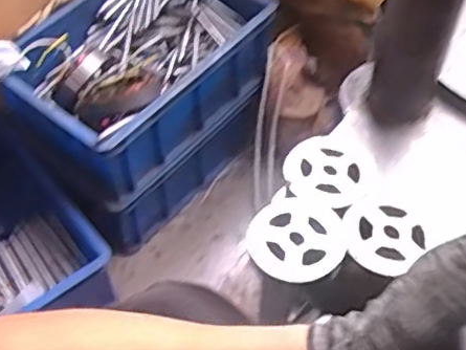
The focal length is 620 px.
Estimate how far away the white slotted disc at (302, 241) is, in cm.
52.2
